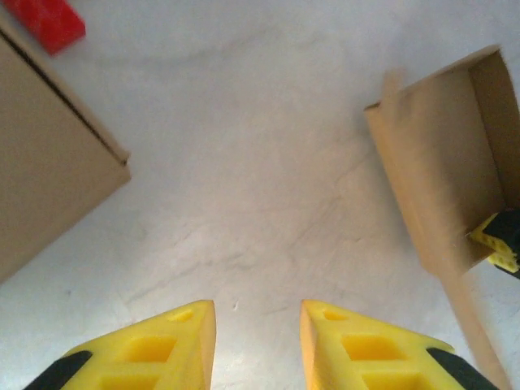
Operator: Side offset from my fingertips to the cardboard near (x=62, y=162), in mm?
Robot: 121 mm to the left
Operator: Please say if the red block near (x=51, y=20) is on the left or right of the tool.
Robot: left
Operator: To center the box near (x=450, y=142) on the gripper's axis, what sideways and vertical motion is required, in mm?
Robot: 221 mm to the right, 30 mm down
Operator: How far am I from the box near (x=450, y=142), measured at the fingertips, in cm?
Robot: 35.8 cm
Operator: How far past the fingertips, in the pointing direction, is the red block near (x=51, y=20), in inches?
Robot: 7.0 in
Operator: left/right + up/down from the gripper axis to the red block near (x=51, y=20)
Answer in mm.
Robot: 139 mm to the left, 85 mm up
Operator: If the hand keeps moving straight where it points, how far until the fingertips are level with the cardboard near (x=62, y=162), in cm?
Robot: 11.8 cm
